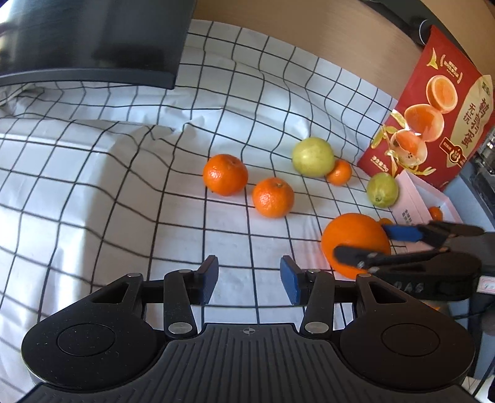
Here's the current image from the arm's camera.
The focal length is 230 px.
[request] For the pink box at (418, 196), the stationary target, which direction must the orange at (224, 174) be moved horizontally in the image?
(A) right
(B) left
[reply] A
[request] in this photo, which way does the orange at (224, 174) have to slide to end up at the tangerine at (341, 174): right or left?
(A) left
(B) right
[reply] B
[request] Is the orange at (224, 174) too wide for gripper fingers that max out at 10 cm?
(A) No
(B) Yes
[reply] A
